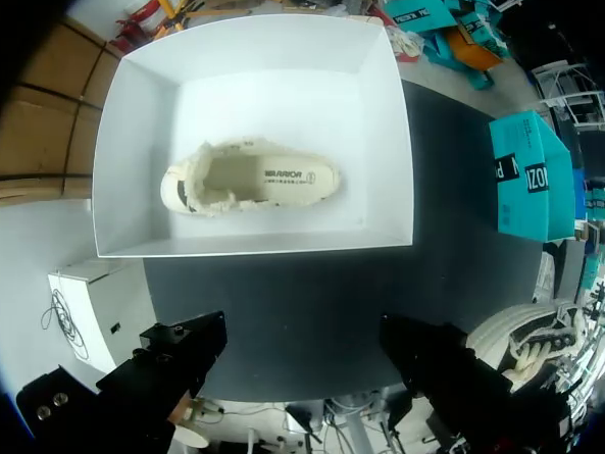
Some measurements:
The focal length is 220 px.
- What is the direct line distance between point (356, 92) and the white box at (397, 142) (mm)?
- ~160 millimetres
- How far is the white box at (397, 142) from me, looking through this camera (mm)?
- ~242 millimetres
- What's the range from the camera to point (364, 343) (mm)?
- ~348 millimetres
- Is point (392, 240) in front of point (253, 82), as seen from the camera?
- yes
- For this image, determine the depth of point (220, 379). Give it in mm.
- ~331 millimetres
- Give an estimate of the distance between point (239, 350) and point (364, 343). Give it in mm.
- ~232 millimetres
